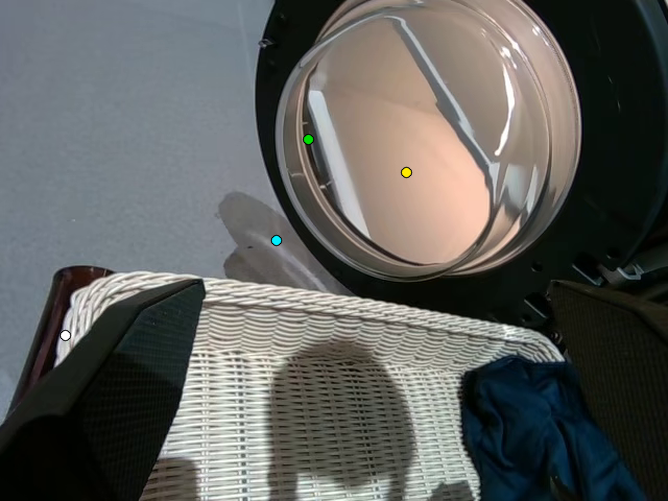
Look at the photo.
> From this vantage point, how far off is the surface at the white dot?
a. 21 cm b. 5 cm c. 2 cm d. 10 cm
a
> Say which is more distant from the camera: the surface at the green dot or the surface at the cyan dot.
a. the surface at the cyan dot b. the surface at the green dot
a
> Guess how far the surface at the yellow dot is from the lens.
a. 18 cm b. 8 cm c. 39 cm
c
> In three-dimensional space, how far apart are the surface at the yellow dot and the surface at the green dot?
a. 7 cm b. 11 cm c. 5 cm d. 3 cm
b
